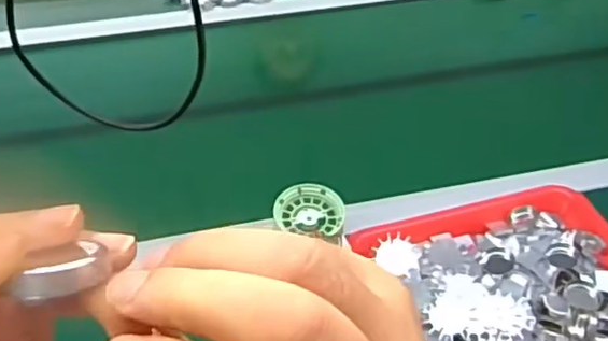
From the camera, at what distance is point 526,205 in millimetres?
651

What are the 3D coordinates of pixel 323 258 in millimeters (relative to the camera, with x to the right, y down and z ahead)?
(5, 24, 177)

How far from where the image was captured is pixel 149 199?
1184mm

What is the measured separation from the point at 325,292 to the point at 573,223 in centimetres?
53.6

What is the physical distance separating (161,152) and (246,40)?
0.44m

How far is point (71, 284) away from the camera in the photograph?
18.9 cm

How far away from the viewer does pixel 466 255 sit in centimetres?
60.5

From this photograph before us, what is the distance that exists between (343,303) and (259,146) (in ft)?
3.24

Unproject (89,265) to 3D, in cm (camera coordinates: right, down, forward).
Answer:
(-6.1, 2.8, 19.4)

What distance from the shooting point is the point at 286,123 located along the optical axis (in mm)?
1136

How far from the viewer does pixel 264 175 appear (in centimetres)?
116.7

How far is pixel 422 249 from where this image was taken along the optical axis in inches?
23.46

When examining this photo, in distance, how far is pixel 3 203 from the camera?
43.22 inches

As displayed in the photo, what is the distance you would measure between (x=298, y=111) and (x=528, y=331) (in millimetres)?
668

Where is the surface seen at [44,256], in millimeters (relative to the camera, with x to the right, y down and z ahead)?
(-74, 25, 193)

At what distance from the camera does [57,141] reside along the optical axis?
3.681ft
